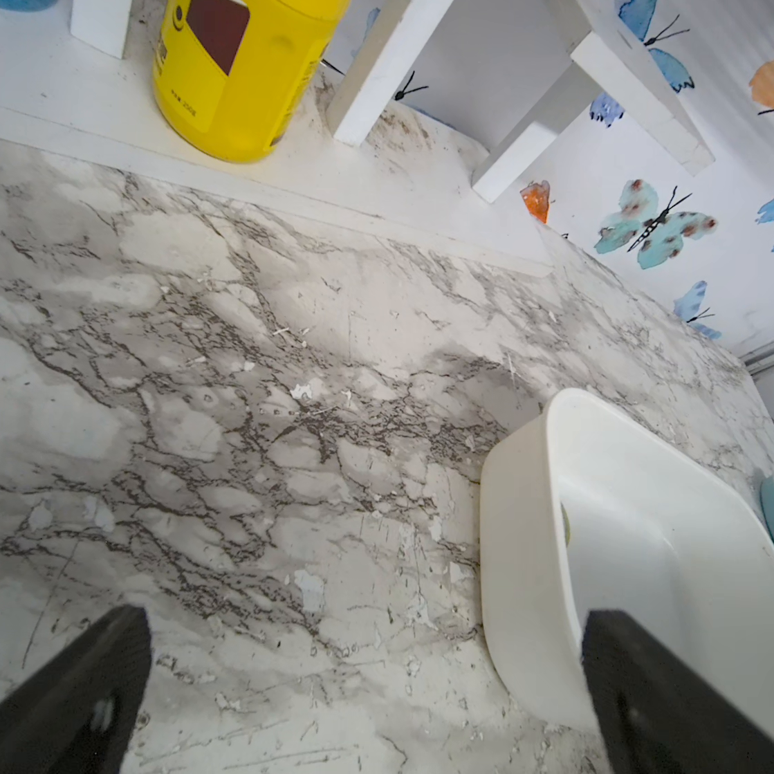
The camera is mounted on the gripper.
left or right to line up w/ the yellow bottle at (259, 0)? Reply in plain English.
To grasp the yellow bottle, the jaws have to slide left.
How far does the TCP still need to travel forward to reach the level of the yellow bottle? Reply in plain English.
Along where the gripper points, the separation between its tips and the yellow bottle is 17.5 cm.
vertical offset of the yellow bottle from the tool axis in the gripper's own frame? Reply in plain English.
In the wrist camera image, the vertical offset of the yellow bottle from the gripper's pointing line is 12.8 cm up.
